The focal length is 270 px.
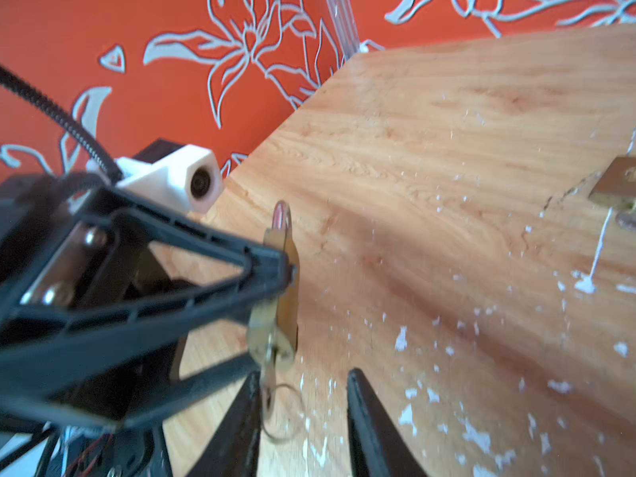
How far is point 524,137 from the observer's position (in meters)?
0.313

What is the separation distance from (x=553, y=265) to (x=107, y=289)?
298 mm

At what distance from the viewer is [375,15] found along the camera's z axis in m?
0.606

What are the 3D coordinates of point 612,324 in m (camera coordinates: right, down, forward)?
(0.200, 0.055, 0.194)

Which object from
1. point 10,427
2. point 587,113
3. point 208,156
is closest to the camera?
point 10,427

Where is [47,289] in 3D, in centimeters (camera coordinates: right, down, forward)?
(-7.8, 1.4, 7.4)

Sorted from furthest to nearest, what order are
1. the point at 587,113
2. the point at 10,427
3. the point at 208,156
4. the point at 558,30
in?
1. the point at 558,30
2. the point at 587,113
3. the point at 208,156
4. the point at 10,427

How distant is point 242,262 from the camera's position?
9.5 centimetres

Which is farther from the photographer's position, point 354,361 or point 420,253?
point 420,253

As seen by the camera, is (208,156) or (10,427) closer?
(10,427)

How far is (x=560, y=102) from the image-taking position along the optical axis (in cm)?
32.1

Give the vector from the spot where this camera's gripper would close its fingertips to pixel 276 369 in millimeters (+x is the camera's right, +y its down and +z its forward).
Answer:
(-12, 4, 18)

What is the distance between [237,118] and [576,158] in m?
0.578

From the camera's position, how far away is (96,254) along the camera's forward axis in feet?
0.297

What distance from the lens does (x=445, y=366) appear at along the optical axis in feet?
0.716

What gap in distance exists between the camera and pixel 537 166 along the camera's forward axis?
28.6cm

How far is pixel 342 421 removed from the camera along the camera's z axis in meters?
0.224

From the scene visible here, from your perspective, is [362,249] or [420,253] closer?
[420,253]

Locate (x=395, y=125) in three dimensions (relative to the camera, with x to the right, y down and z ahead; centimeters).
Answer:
(12.2, -16.9, 42.7)

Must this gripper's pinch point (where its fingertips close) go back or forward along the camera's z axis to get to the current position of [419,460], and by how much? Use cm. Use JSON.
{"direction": "forward", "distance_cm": 9.7}

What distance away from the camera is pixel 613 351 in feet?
0.612

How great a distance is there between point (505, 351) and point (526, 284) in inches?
2.24

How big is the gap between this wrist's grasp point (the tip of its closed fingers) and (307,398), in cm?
17.3

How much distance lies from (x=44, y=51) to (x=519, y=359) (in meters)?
0.691

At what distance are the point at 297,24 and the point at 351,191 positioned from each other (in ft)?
1.550

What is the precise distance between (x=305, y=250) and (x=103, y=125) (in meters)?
0.436

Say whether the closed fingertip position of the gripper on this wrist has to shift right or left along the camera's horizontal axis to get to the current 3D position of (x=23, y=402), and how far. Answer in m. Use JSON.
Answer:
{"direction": "left", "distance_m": 0.081}
